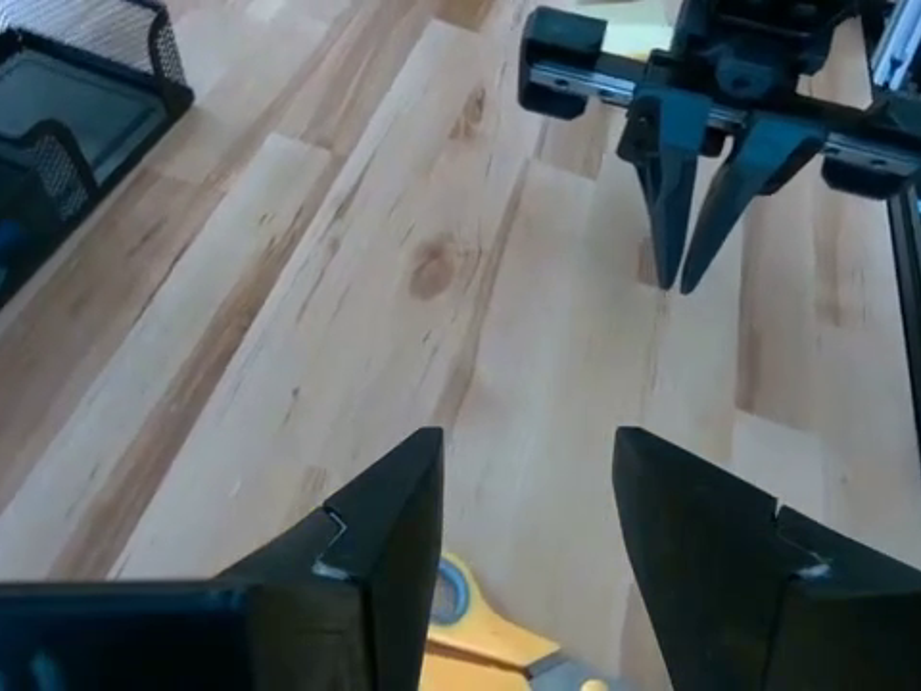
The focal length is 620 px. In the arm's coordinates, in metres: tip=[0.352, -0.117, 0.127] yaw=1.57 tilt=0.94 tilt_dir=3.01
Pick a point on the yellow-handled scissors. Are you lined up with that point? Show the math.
Yellow-handled scissors: at (486, 655)
Where the gripper would land, going straight down: (439, 616)
Offset right in the image ~ 0.016 m
Offset up in the image ~ -0.015 m
Image right, in the arm's axes = (cos(yaw), sin(yaw)) = (cos(1.57), sin(1.57)) = (0.001, 1.000)
Image up, in the arm's axes = (-sin(yaw), cos(yaw)) = (-1.000, 0.001)
Move = offset right * image right + offset up * image up = 0.016 * (0.001, 1.000) + (-0.015) * (-1.000, 0.001) = (0.015, 0.016) m
Goal = tip + move = (0.352, -0.117) + (0.015, 0.016) = (0.367, -0.101) m
Length of the move = sqrt(0.015**2 + 0.016**2) = 0.022 m
Lined up (within 0.02 m)? 0.022 >= 0.02, so no
